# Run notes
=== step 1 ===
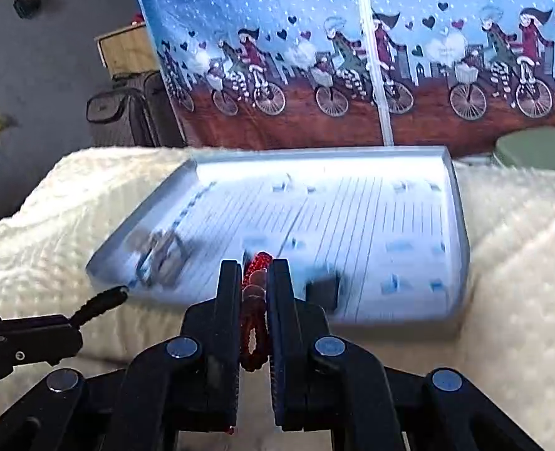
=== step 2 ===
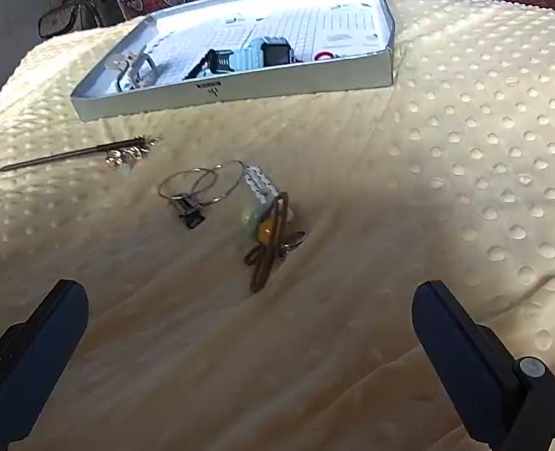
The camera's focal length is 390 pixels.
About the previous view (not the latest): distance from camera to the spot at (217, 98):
118.4 centimeters.
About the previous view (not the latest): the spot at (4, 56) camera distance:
163.2 centimeters.
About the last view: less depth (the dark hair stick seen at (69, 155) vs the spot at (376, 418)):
The spot at (376, 418).
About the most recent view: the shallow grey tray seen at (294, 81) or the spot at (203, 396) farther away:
The shallow grey tray seen at (294, 81).
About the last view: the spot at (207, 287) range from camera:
20.8 centimeters.
